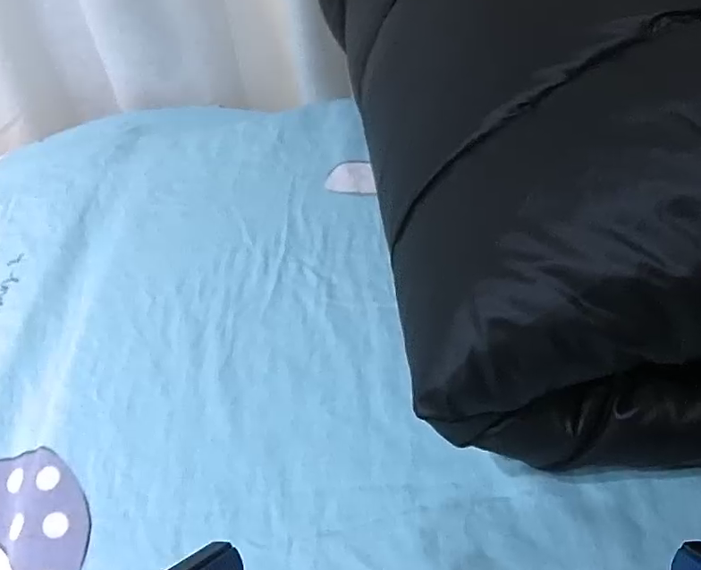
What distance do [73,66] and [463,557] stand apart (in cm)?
58.6

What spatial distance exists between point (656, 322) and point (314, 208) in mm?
246

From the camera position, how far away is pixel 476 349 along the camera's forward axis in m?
0.173

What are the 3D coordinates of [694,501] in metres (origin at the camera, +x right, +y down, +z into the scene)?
(0.113, 0.070, 0.196)

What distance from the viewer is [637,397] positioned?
0.610 ft

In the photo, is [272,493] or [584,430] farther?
[272,493]

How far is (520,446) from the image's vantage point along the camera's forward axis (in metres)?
0.201

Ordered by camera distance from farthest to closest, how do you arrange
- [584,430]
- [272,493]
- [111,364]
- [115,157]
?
1. [115,157]
2. [111,364]
3. [272,493]
4. [584,430]

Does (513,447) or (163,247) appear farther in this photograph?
(163,247)

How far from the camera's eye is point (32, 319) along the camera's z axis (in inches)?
14.78

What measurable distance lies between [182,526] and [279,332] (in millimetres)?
101

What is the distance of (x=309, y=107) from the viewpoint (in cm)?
47.4

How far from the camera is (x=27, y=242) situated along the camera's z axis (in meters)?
0.451

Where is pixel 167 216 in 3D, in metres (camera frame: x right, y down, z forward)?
(-0.114, -0.045, 0.413)

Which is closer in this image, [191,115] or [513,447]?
[513,447]

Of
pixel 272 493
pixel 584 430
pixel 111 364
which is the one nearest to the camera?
pixel 584 430

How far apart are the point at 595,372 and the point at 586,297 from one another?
0.081 feet

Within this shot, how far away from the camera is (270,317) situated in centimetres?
31.9

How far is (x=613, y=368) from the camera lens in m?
0.168

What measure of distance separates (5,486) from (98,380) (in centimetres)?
6.9

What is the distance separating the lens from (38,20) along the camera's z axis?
56.3 cm

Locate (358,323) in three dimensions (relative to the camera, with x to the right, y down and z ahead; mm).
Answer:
(4, 17, 303)

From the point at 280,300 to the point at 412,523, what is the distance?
0.450 feet
